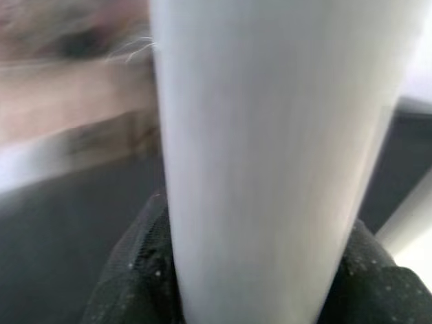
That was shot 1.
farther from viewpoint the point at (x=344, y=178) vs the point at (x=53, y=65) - The point at (x=53, y=65).
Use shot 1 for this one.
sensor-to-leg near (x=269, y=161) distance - 2.1 inches.
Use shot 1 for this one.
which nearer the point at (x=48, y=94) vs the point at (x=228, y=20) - The point at (x=228, y=20).
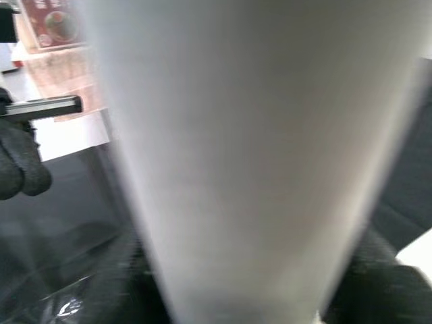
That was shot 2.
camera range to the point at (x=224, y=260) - 2.5 inches.
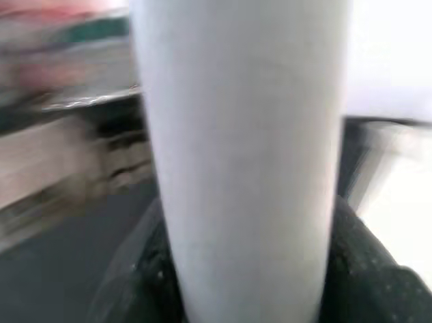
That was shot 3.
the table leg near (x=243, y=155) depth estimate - 2.1 inches.
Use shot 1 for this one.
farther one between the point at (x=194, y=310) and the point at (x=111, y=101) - The point at (x=111, y=101).
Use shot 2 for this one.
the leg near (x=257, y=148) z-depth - 2.0 inches.
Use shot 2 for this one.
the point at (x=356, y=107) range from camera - 1.7 inches.
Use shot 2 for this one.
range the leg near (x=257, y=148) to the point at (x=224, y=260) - 1.1 inches.
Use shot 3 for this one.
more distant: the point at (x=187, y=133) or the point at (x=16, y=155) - The point at (x=16, y=155).
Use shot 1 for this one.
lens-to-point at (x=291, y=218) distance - 2.2 inches.
